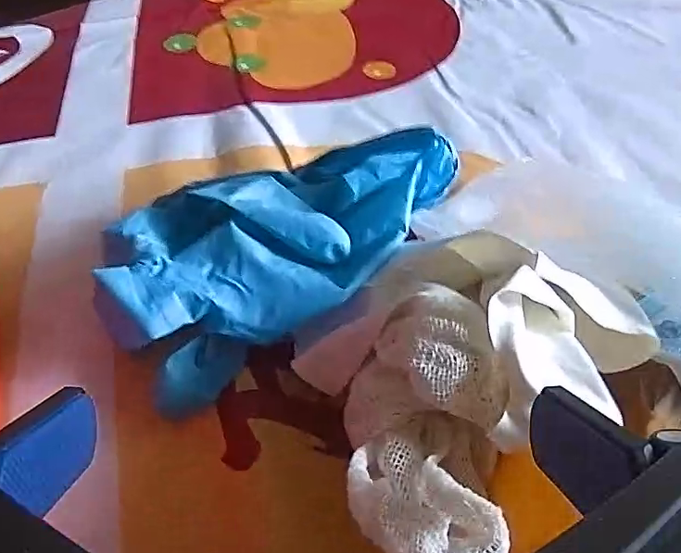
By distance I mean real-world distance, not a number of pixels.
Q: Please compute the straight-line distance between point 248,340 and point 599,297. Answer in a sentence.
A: The estimated distance from point 599,297 to point 248,340 is 11.1 cm.
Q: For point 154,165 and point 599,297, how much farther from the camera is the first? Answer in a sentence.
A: Taking point 599,297 as the reference, point 154,165 is farther away by 11.4 cm.
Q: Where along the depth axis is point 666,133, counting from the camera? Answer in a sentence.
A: The camera sees point 666,133 at a depth of 34.9 cm.
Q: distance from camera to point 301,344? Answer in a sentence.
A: The range from the camera to point 301,344 is 22.1 cm.
